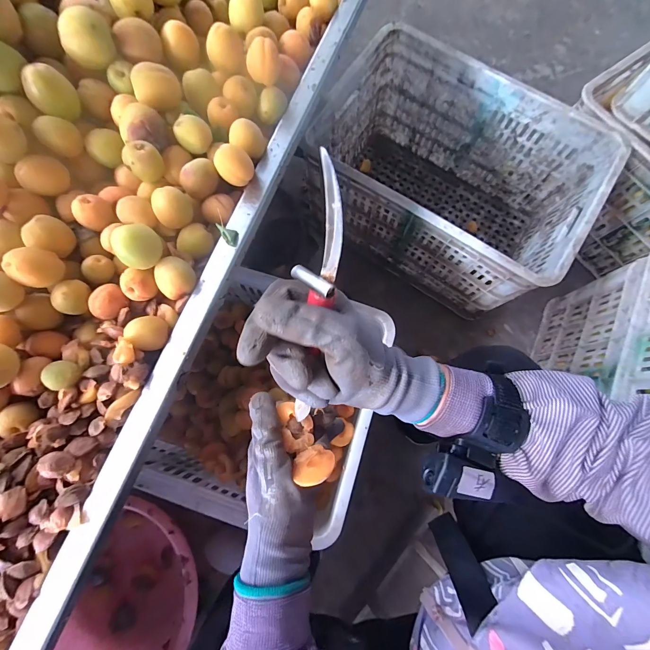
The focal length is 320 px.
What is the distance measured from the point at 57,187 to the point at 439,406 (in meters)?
0.427

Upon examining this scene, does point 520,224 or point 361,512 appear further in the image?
point 520,224

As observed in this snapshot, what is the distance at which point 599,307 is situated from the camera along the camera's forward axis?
62.7cm

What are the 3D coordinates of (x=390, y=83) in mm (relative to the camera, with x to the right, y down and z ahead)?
(156, -570, 747)

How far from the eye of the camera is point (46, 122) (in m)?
0.311

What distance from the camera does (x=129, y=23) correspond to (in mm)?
332

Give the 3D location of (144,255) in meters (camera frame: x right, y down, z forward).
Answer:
(-0.171, -0.066, 0.301)

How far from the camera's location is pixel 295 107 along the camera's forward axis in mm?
382

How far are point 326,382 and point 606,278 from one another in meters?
0.729

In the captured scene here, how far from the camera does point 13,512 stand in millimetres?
263

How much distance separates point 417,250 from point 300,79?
41.2 centimetres

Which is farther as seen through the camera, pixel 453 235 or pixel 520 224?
pixel 520 224

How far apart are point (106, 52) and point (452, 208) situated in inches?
30.71

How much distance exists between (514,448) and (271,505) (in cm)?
18.6

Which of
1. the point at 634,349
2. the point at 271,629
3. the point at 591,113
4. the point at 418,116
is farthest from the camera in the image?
the point at 418,116

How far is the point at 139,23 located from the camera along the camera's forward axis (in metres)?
0.338

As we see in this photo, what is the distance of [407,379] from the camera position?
0.733 ft

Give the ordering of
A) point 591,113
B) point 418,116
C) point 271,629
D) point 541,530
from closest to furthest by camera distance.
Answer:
point 271,629 → point 541,530 → point 591,113 → point 418,116

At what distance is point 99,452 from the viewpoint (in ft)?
0.958

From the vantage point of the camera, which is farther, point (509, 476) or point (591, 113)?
point (591, 113)

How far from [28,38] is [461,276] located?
70.6cm

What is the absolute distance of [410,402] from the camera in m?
0.229

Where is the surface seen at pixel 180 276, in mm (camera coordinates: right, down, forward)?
(-143, -48, 313)
